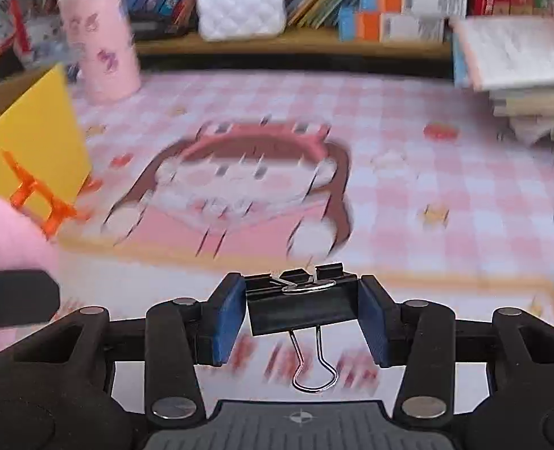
Depth of pixel (476, 246) from the viewer (meters)? A rough figure will do. Return JSON. -> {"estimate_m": 0.29}
Need to know the nearer one: pixel (524, 67) or pixel (152, 25). Return JSON. -> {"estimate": "pixel (524, 67)"}
What distance is there between pixel (211, 129) and pixel (476, 246) (meters)? A rough figure will do. Return JSON. -> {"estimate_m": 0.30}
what is distance of pixel (369, 215) to the camera
Use meters. A rough figure will do. Return JSON. -> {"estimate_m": 0.32}
Estimate the distance that separates pixel (524, 67) and pixel (172, 22). Use meters. A rough figure will do. Return JSON. -> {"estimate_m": 0.54}
camera to pixel (300, 393) distance pls
Use meters. A rough figure will do. Return JSON. -> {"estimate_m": 0.22}
Quick one: pixel (211, 129) or pixel (172, 22), which is farther out from the camera? Return JSON. -> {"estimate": "pixel (172, 22)"}
Measure pixel (300, 393) to pixel (152, 25), straight line. Use meters. A rough figure will do. Return JSON. -> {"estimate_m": 0.62}
